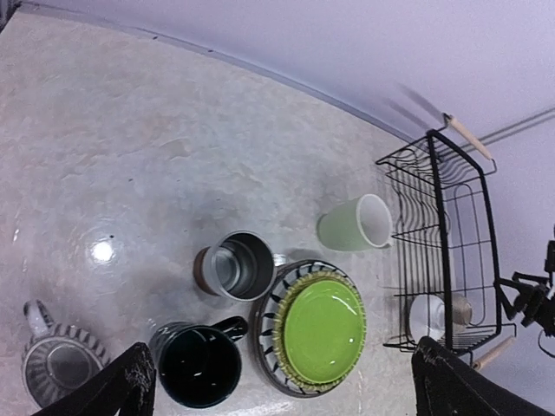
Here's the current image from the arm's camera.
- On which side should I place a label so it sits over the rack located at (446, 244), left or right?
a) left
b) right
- b
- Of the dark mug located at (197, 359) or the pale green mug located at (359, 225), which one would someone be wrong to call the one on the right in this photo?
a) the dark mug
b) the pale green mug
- a
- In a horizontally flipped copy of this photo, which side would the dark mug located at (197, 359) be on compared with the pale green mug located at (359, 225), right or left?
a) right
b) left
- a
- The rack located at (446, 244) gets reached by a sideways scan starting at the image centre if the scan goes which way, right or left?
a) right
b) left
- a
